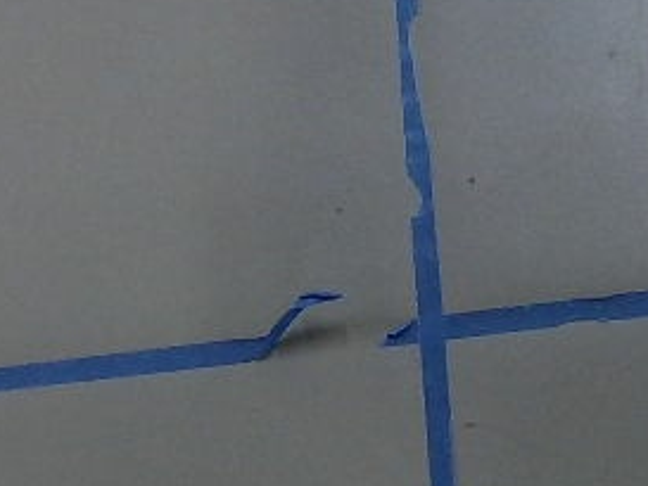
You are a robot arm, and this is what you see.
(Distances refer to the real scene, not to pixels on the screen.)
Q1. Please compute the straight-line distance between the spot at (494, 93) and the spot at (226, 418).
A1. 16.5 centimeters

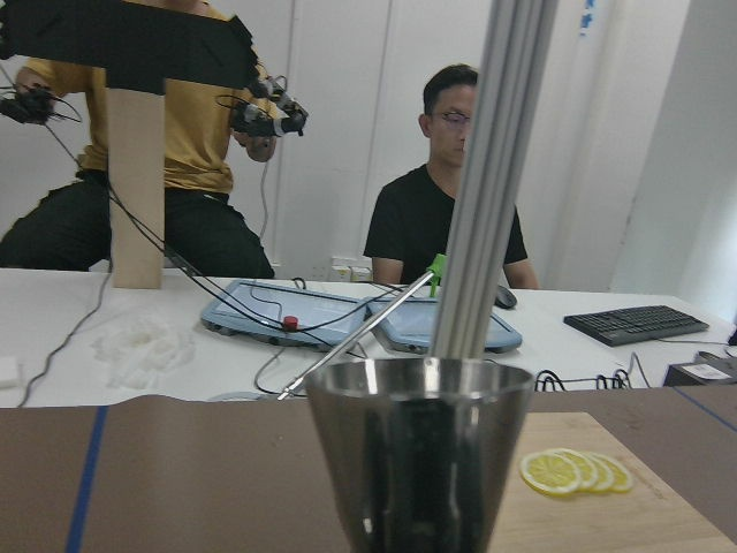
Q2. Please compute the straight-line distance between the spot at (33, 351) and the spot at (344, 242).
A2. 188.0 centimeters

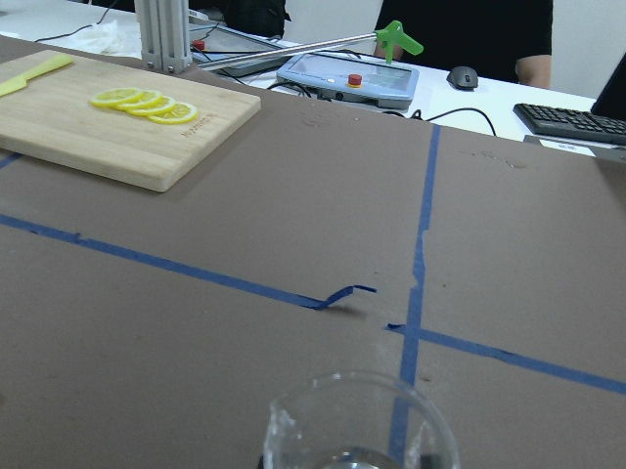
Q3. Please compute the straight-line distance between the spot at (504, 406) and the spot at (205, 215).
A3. 27.2 centimeters

